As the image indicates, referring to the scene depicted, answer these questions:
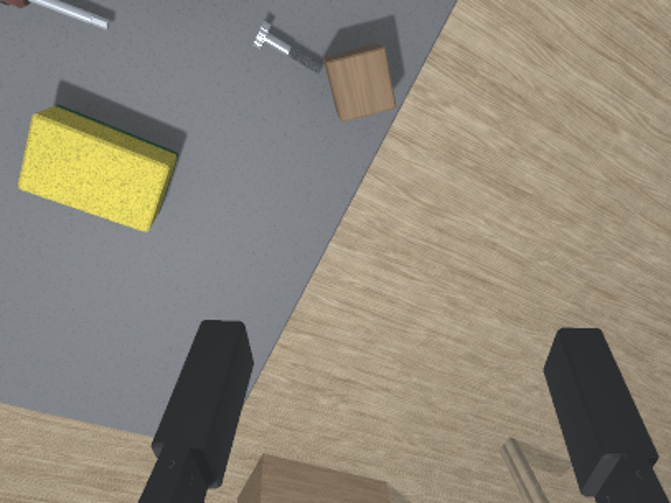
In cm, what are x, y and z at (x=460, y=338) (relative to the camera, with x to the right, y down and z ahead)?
(46.6, 31.8, 171.2)

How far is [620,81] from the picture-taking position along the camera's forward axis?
1.350 metres

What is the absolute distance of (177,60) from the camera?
0.382 meters

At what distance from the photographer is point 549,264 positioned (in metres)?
1.604

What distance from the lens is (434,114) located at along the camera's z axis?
135.4 centimetres

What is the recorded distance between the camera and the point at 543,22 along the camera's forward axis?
4.159 ft

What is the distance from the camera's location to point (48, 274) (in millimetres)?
450

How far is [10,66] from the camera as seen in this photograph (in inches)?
14.83

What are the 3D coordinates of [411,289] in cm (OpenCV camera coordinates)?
(26.5, 12.8, 160.2)

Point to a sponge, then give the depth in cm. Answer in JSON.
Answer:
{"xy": [96, 167], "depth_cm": 37.2}

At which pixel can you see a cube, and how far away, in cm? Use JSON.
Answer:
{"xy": [360, 81], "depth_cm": 35.5}

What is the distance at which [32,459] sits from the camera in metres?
1.779

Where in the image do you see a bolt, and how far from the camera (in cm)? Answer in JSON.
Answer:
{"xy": [284, 48], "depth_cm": 37.0}
